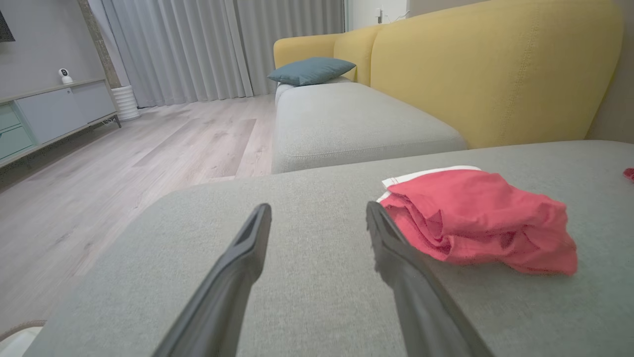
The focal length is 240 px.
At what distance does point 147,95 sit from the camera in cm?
339.4

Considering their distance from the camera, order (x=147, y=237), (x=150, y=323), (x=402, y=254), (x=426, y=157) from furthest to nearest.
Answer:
1. (x=426, y=157)
2. (x=147, y=237)
3. (x=150, y=323)
4. (x=402, y=254)

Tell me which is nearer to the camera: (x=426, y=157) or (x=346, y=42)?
(x=426, y=157)

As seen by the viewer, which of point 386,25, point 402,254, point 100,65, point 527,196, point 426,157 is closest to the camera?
point 402,254

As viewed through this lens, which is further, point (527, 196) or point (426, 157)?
point (426, 157)

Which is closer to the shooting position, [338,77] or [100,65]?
[338,77]

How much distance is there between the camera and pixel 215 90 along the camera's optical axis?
11.447ft

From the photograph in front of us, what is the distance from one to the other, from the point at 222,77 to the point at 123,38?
1.297 meters

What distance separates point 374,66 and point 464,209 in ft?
4.836

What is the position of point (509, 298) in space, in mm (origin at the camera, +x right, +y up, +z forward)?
(173, -98, 210)

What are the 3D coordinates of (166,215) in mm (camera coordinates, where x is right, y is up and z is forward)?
(-244, -43, 387)

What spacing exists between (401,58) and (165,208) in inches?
45.24

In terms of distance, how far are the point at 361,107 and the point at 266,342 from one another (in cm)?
84.1

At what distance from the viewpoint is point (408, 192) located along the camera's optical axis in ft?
0.856

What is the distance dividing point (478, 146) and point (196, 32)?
3.706 metres

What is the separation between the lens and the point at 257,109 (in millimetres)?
2735

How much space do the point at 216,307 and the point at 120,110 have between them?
11.526 feet

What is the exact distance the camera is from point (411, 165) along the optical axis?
1.453ft

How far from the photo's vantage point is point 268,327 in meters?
0.211

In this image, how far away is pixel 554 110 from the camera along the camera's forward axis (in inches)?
22.99

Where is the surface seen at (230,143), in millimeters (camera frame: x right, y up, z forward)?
(-641, 341, 1794)

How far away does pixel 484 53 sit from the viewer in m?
0.634

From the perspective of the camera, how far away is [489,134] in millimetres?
659
